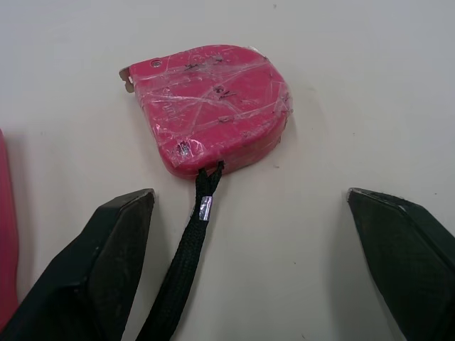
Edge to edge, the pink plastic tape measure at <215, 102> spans 53 mm.
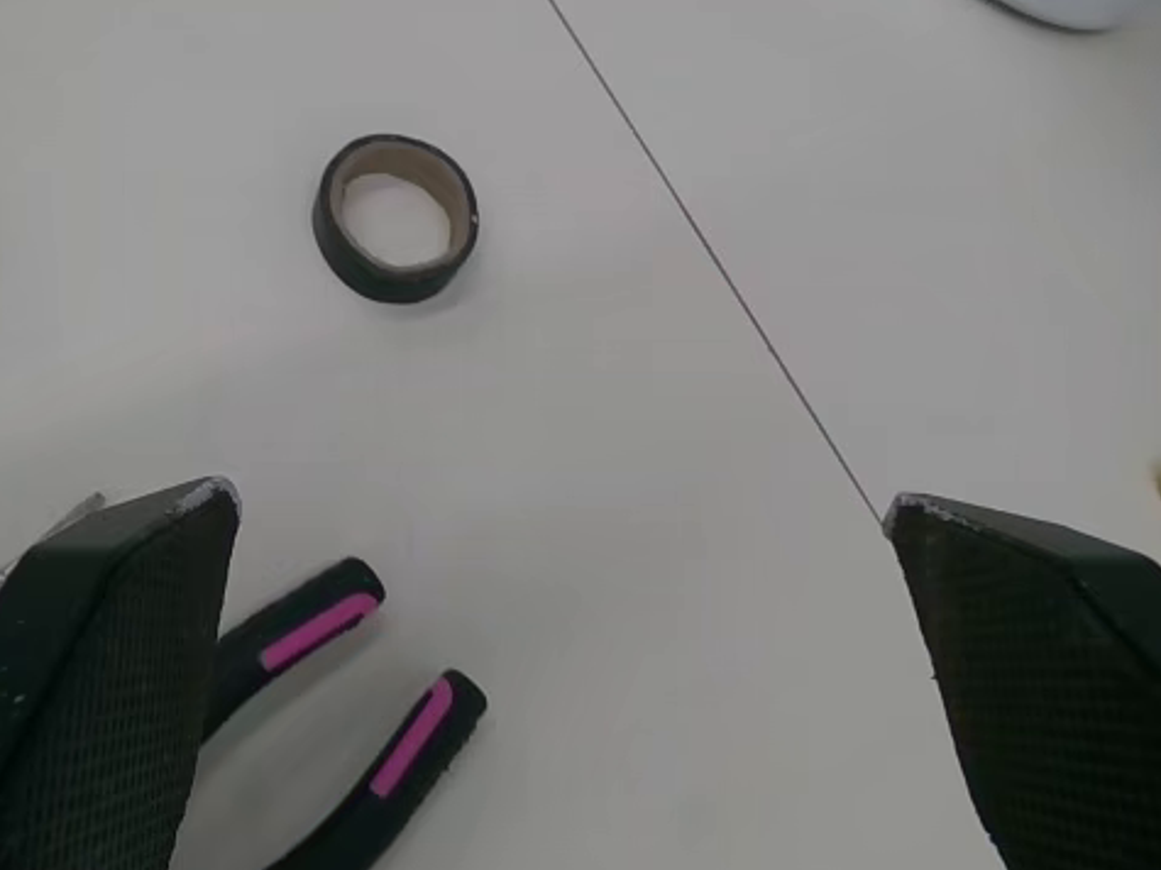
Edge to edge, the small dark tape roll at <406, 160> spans 41 mm.
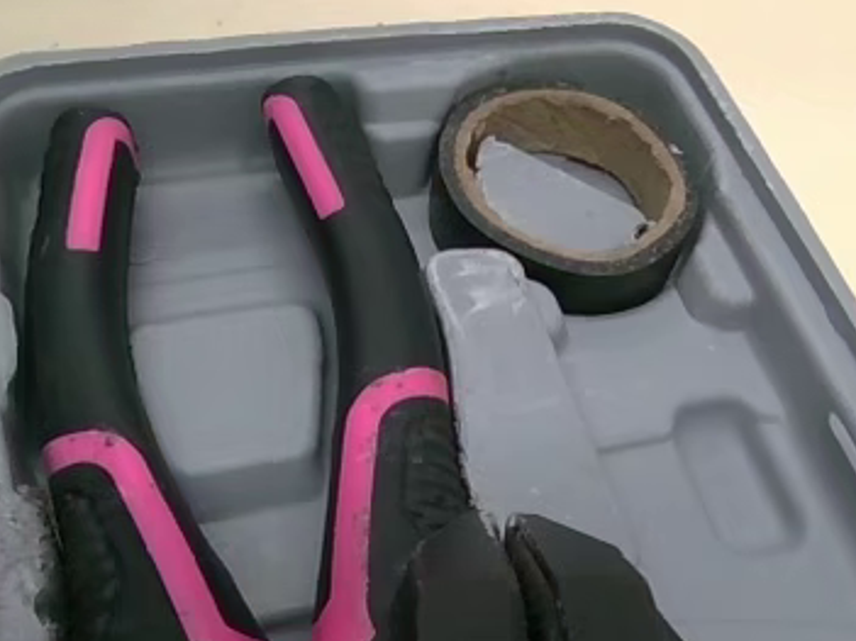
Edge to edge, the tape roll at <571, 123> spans 42 mm.
